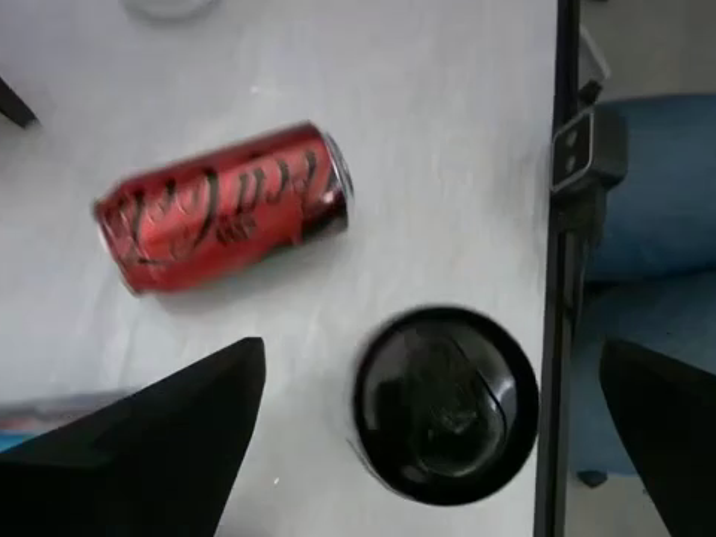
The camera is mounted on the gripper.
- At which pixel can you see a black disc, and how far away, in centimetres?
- (x=448, y=403), 13.5 centimeters
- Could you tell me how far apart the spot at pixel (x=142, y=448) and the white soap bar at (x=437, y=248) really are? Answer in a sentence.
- I don't see any white soap bar in this image.
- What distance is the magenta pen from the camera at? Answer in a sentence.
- I can't spot any magenta pen.
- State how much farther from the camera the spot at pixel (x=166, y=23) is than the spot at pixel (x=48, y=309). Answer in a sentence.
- My estimate is 5.4 centimeters.
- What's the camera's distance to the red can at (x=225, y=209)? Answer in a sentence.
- It's about 23.0 centimeters away.
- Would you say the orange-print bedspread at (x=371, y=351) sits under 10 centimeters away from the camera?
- I don't see the orange-print bedspread anywhere in the frame.
